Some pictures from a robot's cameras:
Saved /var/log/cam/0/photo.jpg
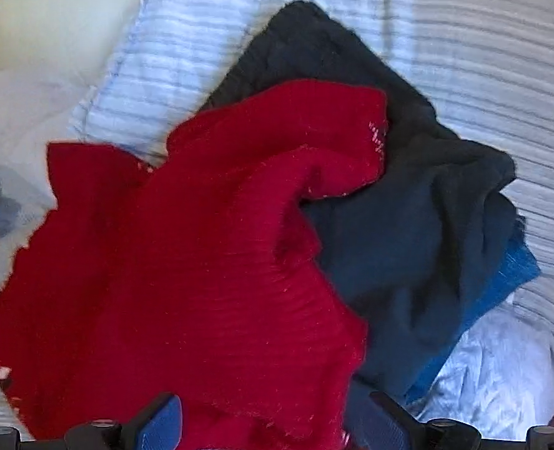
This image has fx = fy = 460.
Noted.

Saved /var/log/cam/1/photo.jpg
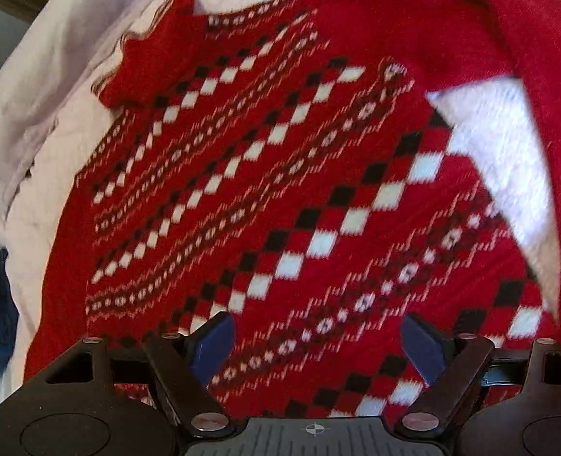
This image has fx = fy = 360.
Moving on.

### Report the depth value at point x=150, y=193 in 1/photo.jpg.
About 33.4 cm from the camera.

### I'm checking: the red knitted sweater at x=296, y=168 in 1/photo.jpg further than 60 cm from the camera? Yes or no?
No

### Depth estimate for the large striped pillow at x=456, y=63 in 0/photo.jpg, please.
The large striped pillow at x=456, y=63 in 0/photo.jpg sits about 43.5 cm away.

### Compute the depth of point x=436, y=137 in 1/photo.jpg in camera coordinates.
It's about 20.5 cm away.

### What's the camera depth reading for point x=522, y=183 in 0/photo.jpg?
42.1 cm, roughly.

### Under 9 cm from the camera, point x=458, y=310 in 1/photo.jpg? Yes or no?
No

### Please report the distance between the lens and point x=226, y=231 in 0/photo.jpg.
Roughly 29.6 cm from the viewpoint.

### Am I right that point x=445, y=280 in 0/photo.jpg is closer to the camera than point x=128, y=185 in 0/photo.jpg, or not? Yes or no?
Yes

